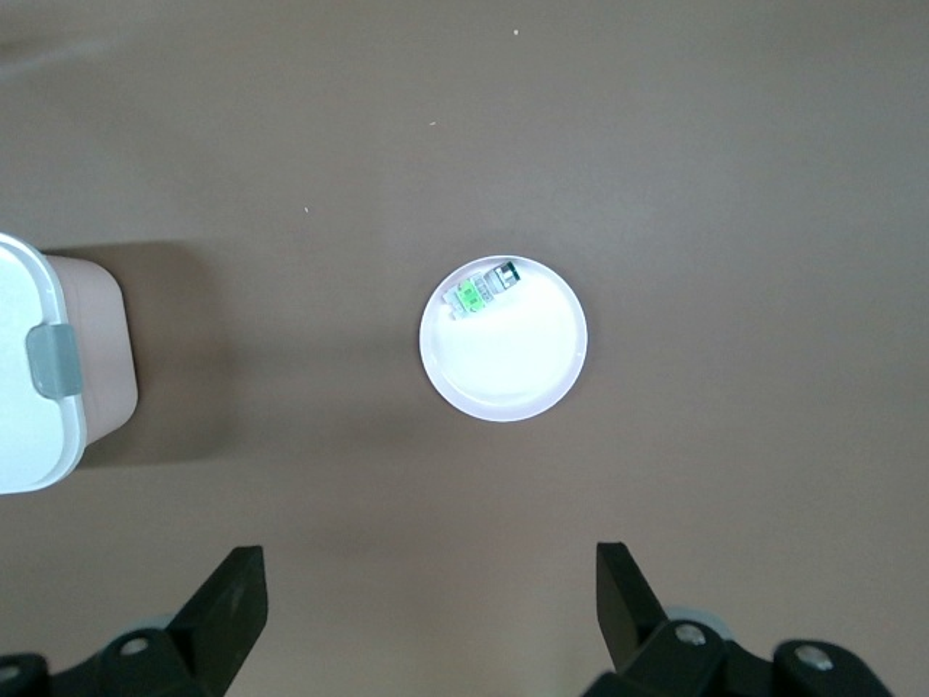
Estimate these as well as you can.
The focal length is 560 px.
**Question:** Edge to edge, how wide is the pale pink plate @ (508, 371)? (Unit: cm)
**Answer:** Something like 18.5cm.

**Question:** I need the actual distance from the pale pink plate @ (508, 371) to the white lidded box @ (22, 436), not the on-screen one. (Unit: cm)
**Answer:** Close to 47.2cm.

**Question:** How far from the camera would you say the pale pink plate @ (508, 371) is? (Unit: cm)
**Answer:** Looks like 63.8cm.

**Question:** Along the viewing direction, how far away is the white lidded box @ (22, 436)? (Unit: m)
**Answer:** Roughly 0.503m.

